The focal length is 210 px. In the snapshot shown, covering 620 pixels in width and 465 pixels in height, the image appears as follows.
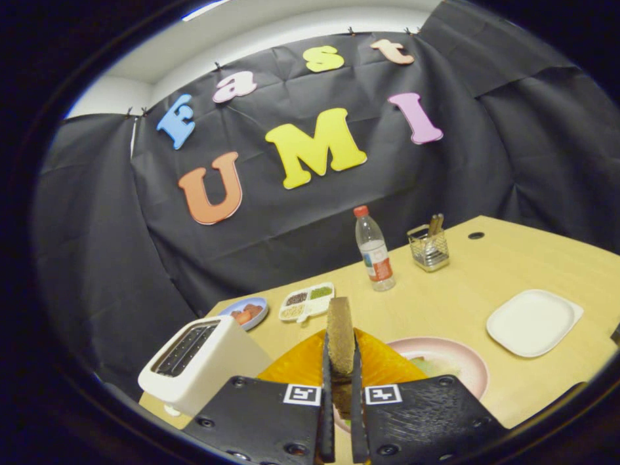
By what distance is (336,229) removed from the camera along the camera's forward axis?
82.9cm

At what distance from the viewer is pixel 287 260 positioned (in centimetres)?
86.3

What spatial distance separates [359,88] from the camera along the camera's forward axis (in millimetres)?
723

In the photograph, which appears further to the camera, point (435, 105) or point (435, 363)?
point (435, 105)

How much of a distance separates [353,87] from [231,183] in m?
0.737

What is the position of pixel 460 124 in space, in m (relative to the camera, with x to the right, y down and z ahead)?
(0.662, -0.589, 0.660)

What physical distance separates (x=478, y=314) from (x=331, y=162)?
76.5cm

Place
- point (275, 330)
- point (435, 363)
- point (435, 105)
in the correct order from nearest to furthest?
point (435, 363), point (275, 330), point (435, 105)

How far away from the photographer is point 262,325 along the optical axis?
52.0 cm

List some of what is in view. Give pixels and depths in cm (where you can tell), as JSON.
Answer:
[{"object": "orange plate", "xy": [381, 364]}, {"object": "white toaster", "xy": [201, 364], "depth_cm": 15.7}, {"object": "water bottle", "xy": [374, 250]}, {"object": "pink plate", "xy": [453, 364], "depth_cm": 16.7}, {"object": "white square tray", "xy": [533, 323]}, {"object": "blue plate", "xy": [263, 313], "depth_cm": 54.3}]

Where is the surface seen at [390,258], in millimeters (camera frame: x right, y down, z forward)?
(256, 95, 639)

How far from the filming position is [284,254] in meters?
0.860

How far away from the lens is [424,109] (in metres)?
0.689

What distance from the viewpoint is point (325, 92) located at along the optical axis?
74.1 cm

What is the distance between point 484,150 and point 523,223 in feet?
1.591

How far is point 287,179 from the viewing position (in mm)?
824

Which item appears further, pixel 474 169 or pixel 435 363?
pixel 474 169

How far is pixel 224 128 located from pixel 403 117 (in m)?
0.798
